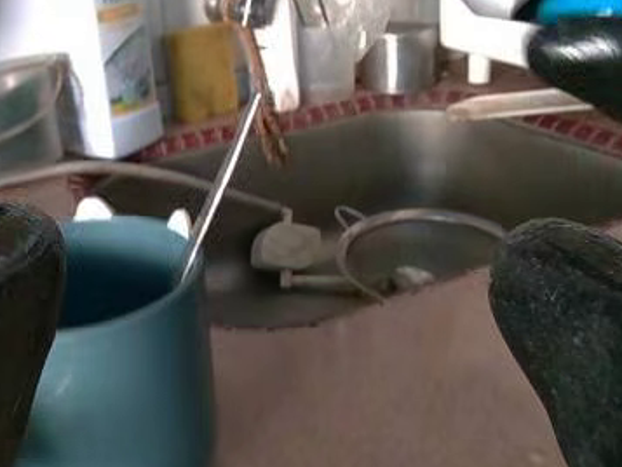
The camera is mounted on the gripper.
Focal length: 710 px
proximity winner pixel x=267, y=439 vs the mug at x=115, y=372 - the mug at x=115, y=372
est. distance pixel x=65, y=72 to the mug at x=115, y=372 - 432 mm
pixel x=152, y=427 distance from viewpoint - 220 mm
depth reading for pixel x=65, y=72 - 568 mm
